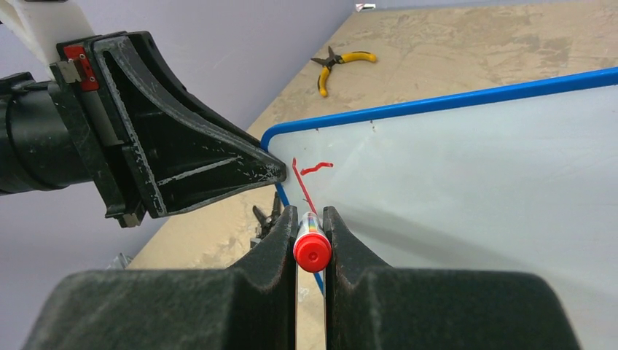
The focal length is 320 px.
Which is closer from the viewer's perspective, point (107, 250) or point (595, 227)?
point (595, 227)

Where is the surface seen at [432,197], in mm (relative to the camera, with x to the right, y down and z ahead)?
(65, 10, 174)

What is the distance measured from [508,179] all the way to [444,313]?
141 mm

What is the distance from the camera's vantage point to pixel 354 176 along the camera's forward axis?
191mm

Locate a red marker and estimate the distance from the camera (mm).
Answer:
(313, 248), 94 mm

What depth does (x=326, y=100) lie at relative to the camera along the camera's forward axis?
0.55 metres

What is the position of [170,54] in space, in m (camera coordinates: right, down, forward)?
(-0.237, -0.205, 0.514)

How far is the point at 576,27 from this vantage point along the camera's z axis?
15.32 inches

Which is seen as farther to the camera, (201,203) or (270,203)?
(270,203)

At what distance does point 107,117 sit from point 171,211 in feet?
0.21

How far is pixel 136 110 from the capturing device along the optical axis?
0.549 ft

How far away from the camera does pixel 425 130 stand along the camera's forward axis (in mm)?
157

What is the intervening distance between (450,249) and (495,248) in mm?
24

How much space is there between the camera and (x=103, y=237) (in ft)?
1.78

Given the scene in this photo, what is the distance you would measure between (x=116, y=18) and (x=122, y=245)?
377mm

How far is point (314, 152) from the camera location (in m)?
0.20

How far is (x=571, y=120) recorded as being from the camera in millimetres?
126

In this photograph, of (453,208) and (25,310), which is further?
(25,310)
